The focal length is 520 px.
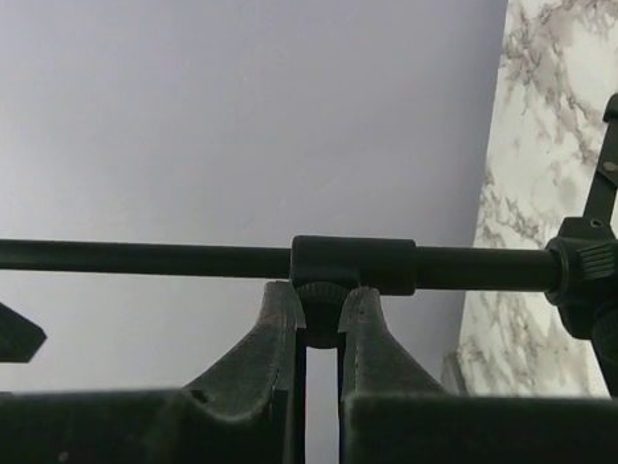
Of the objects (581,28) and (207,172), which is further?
(207,172)

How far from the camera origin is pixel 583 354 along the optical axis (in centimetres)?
28.8

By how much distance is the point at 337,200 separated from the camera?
1.918 ft

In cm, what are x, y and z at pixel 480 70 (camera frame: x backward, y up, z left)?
(-51.6, 16.5, -17.5)

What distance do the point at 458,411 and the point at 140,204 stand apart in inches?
24.00

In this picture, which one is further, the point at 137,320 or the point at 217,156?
the point at 137,320

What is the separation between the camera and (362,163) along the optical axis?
565 mm

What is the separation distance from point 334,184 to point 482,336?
22.5 cm

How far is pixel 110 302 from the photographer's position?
0.66 m

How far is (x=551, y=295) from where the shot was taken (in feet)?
0.53

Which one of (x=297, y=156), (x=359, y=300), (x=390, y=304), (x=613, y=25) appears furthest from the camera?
(x=390, y=304)

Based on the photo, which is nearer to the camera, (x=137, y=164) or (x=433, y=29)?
(x=433, y=29)

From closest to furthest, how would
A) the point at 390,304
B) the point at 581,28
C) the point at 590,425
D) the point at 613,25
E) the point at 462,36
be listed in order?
the point at 590,425 < the point at 613,25 < the point at 581,28 < the point at 462,36 < the point at 390,304

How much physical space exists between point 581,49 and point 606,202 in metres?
0.16

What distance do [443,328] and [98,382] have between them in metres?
0.45

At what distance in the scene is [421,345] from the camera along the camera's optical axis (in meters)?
0.66

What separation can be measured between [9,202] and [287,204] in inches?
12.41

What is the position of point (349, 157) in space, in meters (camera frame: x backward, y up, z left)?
(-0.565, 0.081, -0.045)

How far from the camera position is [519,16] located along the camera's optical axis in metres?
0.42

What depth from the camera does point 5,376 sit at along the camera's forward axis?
2.329ft

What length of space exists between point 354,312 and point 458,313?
0.55 m

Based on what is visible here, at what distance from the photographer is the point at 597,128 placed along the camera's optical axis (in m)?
0.28

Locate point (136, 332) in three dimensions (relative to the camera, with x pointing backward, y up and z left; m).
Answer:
(-0.670, -0.126, 0.215)
